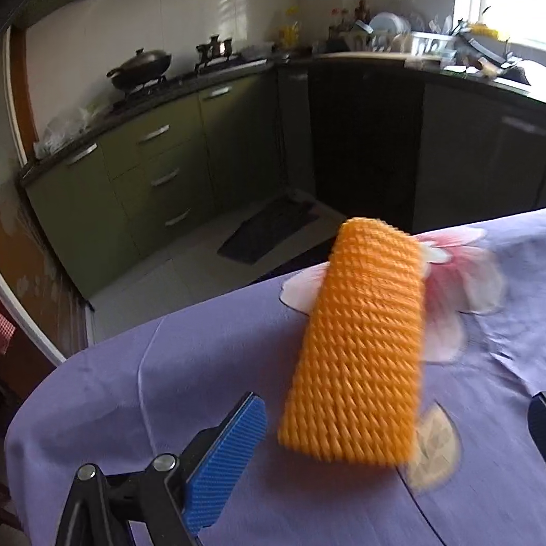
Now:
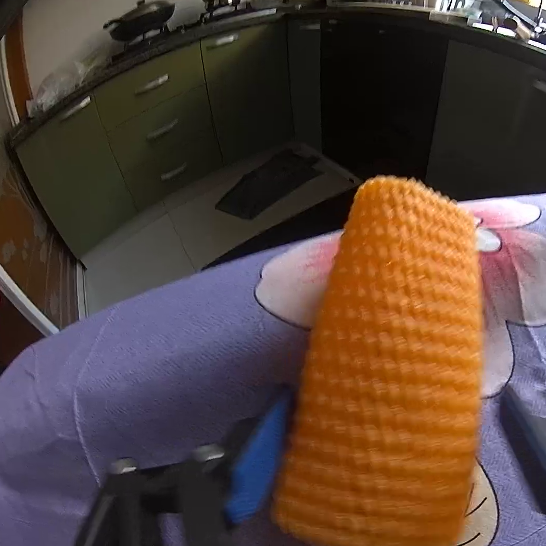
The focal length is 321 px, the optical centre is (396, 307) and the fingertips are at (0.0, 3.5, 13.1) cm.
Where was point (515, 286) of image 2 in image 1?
[463, 286]
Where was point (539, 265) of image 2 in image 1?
[482, 270]
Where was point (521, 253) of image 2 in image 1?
[467, 262]
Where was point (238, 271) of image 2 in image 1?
[250, 291]
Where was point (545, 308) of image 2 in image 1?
[488, 301]
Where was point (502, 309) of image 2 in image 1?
[453, 302]
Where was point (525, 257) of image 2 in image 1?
[470, 265]
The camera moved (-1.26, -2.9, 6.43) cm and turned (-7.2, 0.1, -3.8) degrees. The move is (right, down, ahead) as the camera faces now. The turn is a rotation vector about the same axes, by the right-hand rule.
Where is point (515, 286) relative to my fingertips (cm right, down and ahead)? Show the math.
Match in image 1: (463, 286)
Lens distortion: too large to triangulate
Depth ~ 16.0 cm
Right of the camera ~ 6.3 cm
Down from the camera ~ -1.1 cm
From the fingertips = (right, down, depth) - fingertips = (6.3, -1.1, 16.0) - (0.0, 3.5, 13.1) = (6.3, -4.6, 2.9) cm
Between the fingers? no
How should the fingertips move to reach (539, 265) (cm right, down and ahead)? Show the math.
Match in image 1: (482, 270)
Lens distortion: too large to triangulate
Depth ~ 16.7 cm
Right of the camera ~ 8.1 cm
Down from the camera ~ -2.4 cm
From the fingertips = (right, down, depth) - fingertips = (8.1, -2.4, 16.7) - (0.0, 3.5, 13.1) = (8.1, -5.9, 3.6) cm
Between the fingers? no
